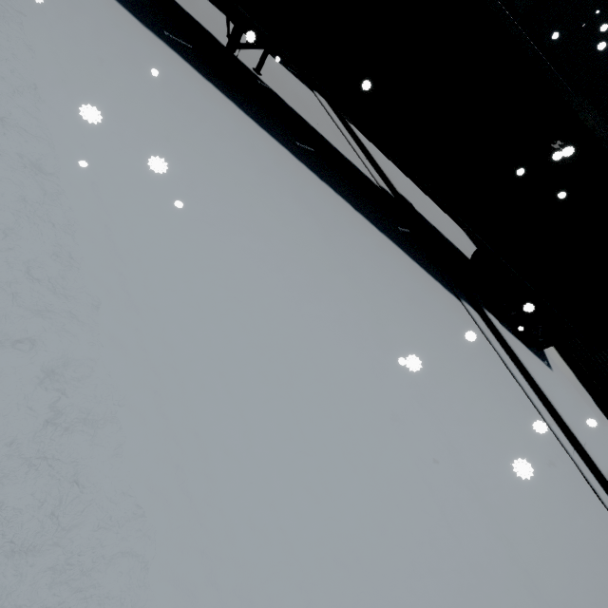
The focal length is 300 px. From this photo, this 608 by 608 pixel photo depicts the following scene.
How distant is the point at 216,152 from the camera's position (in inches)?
209

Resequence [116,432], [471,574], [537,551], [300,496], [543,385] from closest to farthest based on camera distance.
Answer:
[116,432] → [300,496] → [471,574] → [537,551] → [543,385]

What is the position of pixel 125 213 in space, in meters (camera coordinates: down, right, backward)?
(-1.05, -2.06, -3.52)

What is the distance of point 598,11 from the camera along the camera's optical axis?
10.6 meters

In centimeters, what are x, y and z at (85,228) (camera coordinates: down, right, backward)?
(-78, -225, -314)

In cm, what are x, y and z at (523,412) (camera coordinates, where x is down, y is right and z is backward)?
(247, 500, -691)

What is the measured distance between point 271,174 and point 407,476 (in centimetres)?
560

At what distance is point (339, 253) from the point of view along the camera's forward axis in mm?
5938

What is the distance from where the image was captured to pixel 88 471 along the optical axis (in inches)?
82.2

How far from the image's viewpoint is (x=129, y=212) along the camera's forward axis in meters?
3.56

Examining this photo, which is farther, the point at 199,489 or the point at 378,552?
the point at 378,552

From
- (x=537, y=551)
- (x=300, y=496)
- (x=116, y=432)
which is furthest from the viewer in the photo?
(x=537, y=551)

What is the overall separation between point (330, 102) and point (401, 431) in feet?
21.0

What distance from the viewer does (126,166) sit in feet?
12.9

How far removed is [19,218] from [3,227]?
151 mm

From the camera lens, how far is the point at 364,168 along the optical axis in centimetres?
991

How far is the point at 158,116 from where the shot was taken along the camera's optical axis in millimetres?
4902

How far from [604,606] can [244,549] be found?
6.37 m

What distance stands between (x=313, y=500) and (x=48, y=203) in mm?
3899

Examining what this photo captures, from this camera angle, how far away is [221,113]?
6223mm

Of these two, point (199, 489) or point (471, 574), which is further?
point (471, 574)

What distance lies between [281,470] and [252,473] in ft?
1.04
